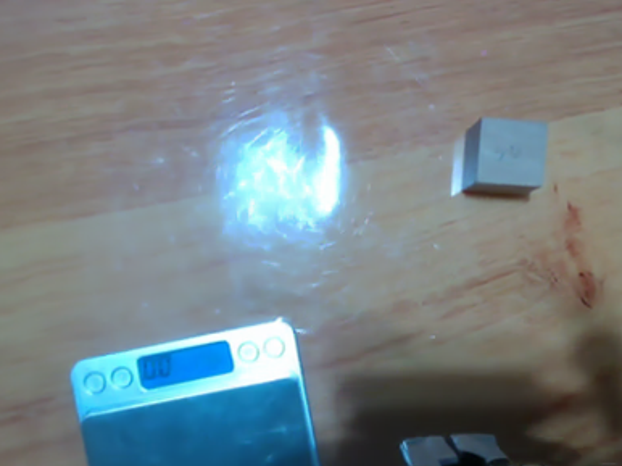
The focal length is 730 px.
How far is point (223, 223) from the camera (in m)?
0.351
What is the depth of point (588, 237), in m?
0.356
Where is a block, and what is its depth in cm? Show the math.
Pixel: (503, 144)
Edge pixels: (499, 120), (499, 192)
Span in pixels = 192 − 120 = 72 px
True span ≈ 3.2 cm
Distance from the camera = focal length × true span / span in pixels = 730 × 3.2 / 72 = 32.4 cm
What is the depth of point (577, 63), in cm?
35.5
